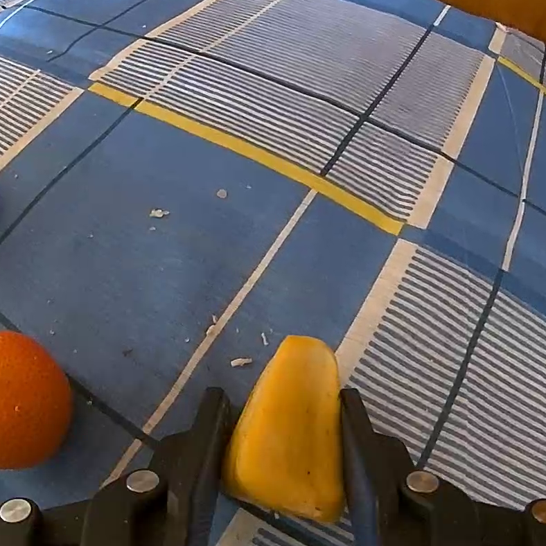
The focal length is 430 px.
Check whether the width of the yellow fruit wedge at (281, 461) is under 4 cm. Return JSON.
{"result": true}
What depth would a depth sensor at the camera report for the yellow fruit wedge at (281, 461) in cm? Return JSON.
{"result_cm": 9.0}
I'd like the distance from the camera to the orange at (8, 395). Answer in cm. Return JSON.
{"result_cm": 8.9}
